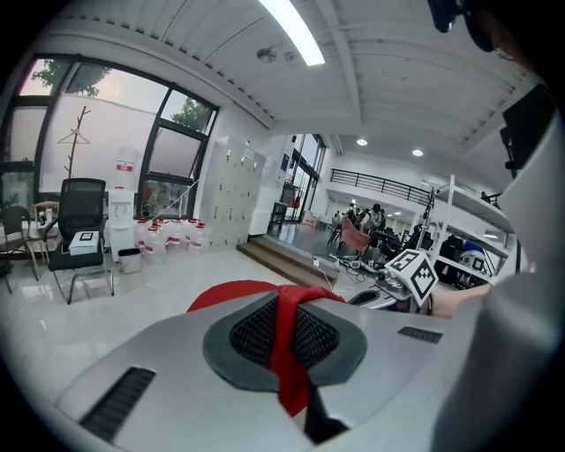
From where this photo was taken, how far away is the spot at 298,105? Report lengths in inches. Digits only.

73.0

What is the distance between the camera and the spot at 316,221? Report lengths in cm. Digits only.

598.2

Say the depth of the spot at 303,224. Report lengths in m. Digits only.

5.826

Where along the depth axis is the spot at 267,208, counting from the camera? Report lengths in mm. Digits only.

2771

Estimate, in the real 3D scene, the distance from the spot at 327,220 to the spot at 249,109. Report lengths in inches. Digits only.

240.7

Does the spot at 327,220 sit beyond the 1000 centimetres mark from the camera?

No

